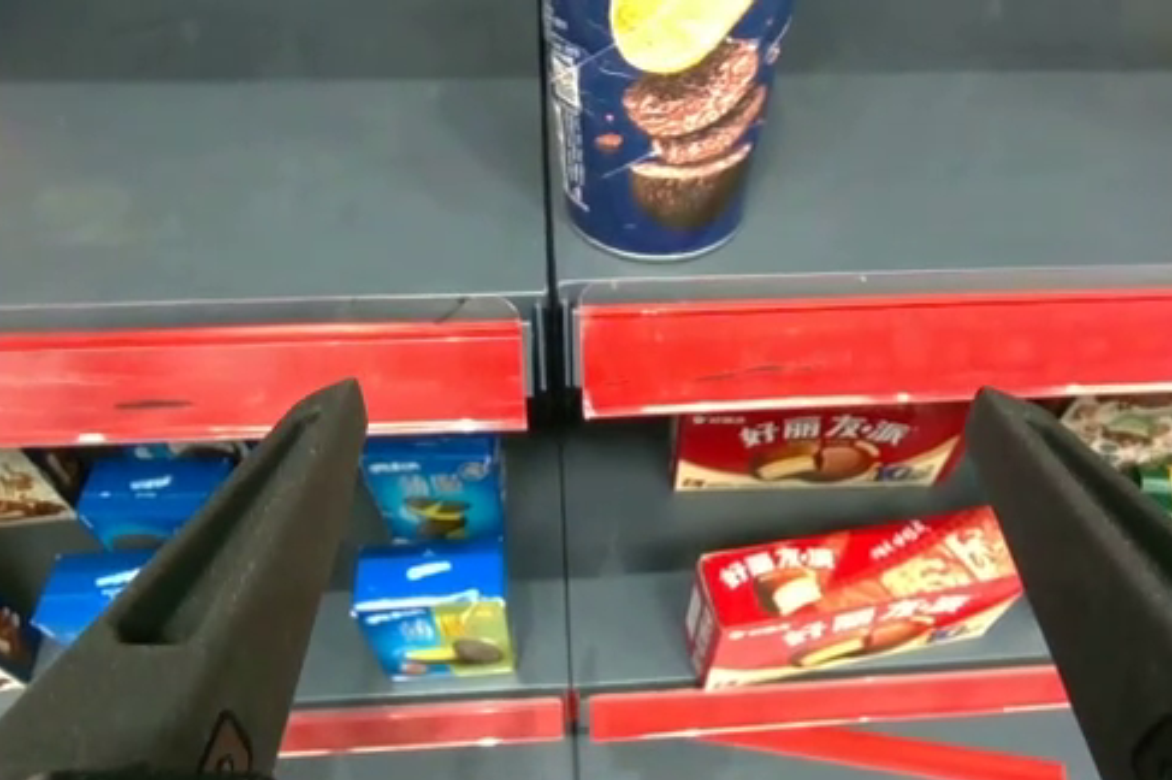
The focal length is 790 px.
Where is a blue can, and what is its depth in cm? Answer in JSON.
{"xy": [658, 61], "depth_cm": 22.5}
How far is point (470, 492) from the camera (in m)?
0.551
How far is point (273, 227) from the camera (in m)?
0.280
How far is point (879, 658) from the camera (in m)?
0.571
